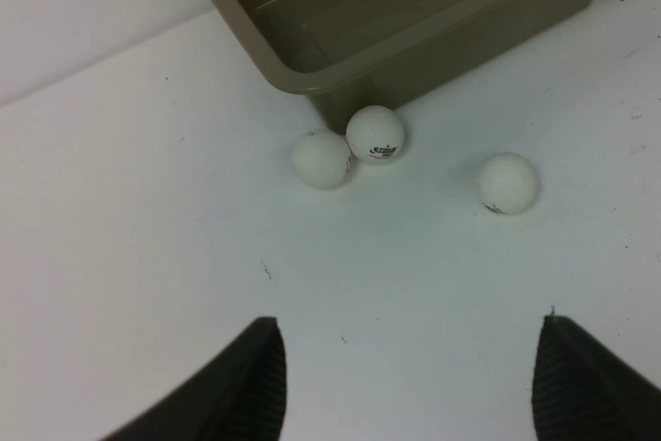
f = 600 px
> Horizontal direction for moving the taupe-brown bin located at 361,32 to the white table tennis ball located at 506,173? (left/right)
right
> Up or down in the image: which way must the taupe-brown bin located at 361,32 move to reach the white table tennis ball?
down
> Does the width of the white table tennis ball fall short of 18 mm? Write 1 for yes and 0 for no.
0
